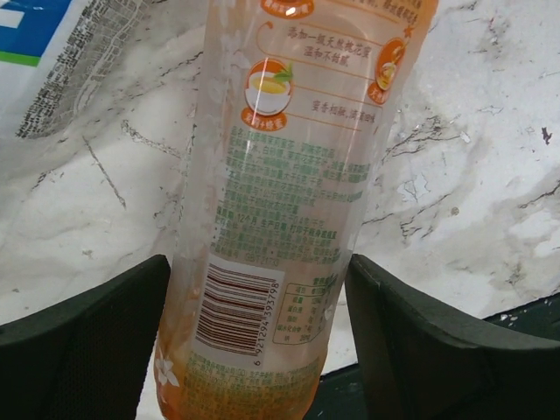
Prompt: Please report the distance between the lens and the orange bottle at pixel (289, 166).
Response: About 10.2 cm.

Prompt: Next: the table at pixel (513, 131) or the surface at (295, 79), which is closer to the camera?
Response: The surface at (295, 79).

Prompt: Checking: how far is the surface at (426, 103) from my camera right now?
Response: About 16.4 cm.

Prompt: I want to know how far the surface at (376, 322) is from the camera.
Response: About 10.6 cm.

